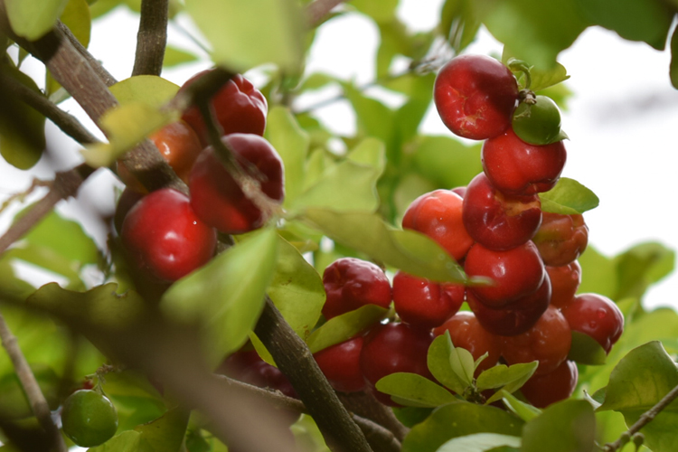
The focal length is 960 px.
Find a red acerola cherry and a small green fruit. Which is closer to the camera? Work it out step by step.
Red acerola cherry: pixel (226, 189), depth ≈ 20.8 cm
Small green fruit: pixel (89, 419), depth ≈ 25.1 cm
Comparison: 20.8 < 25.1
Answer: red acerola cherry
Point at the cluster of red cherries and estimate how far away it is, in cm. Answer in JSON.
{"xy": [213, 189], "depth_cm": 20.9}
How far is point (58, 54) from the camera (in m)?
0.205
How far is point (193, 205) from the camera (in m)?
0.218
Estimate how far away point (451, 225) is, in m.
0.267
